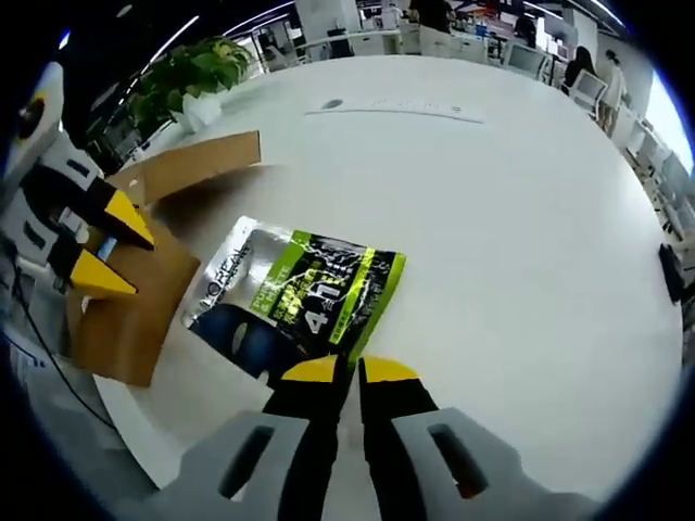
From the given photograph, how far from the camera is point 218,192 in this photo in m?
0.260

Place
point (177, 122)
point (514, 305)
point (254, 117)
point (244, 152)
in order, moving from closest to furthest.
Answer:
1. point (514, 305)
2. point (244, 152)
3. point (254, 117)
4. point (177, 122)

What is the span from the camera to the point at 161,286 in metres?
0.155

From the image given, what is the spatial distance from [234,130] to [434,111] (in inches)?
15.19

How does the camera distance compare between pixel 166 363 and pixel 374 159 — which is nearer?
pixel 166 363

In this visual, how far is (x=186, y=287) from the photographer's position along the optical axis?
18.6cm

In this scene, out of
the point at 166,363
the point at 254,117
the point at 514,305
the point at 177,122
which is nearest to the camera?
the point at 514,305

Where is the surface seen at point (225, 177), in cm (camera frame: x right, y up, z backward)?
(-17.5, 11.2, -27.7)

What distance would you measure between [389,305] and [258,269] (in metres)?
0.107

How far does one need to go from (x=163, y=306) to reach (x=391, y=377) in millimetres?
206

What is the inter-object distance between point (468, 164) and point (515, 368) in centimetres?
19.7

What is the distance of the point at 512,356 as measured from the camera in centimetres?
11.0

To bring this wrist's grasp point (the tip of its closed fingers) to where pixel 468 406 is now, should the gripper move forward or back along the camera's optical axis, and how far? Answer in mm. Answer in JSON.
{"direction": "back", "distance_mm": 25}

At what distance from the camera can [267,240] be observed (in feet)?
0.632

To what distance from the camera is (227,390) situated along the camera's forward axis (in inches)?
5.15

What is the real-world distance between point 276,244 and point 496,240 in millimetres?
182

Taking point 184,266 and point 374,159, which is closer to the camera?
point 184,266

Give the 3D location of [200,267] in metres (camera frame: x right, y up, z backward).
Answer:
(-0.150, -0.011, -0.197)

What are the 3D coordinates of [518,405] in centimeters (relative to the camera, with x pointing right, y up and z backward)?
(10.9, -9.5, -9.2)

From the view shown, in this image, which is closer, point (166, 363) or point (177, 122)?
point (166, 363)

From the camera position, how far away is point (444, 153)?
217 mm

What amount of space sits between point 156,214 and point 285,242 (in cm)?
30.0

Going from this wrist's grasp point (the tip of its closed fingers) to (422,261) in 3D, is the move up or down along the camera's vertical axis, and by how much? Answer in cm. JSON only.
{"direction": "up", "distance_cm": 5.2}

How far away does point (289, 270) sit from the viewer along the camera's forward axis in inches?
6.75

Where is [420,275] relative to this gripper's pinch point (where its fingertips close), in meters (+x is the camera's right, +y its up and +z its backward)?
(0.039, 0.043, -0.026)

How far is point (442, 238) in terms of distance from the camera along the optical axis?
0.165 m

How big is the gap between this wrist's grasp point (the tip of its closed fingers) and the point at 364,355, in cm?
0.8
